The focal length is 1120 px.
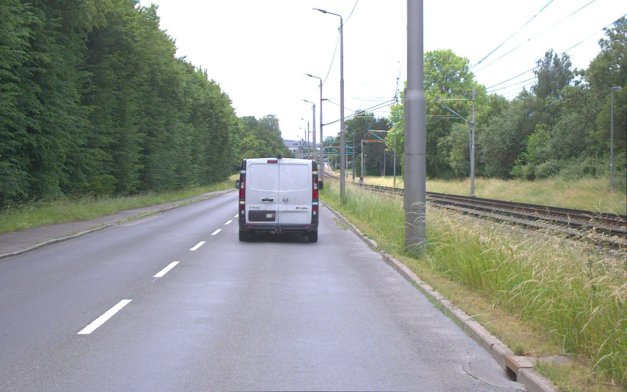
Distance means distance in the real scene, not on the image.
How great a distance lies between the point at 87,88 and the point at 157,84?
67.7 ft

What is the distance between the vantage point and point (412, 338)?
10.8 metres

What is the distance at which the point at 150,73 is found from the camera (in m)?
63.5

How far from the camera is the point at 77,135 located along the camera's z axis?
44864mm

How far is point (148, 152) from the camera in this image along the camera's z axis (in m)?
70.1

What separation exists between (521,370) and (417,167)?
522 inches

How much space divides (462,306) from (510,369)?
3.57 meters

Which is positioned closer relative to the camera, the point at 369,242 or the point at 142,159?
the point at 369,242

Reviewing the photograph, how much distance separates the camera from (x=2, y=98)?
33.1 metres

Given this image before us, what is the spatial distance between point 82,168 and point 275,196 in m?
25.0

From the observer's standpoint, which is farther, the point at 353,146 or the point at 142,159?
the point at 142,159

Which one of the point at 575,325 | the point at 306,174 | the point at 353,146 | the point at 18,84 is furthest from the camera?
the point at 353,146

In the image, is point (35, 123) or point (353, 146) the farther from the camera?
point (353, 146)

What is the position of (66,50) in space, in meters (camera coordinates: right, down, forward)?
(-9.27, -5.31, 42.24)

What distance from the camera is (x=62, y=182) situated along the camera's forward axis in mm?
45179

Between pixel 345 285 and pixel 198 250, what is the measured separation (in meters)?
7.25

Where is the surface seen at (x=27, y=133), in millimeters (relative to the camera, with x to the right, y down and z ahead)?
(-9294, -1907, 36580)

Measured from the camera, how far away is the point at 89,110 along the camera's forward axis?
48799 millimetres

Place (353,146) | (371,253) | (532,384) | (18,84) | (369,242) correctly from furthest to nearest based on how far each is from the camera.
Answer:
1. (353,146)
2. (18,84)
3. (369,242)
4. (371,253)
5. (532,384)

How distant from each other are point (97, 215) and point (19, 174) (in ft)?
17.0

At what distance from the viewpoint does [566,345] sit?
9.51 m

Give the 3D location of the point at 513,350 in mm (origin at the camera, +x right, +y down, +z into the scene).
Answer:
(1749, 1356, 9680)

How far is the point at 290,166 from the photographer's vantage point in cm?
2488
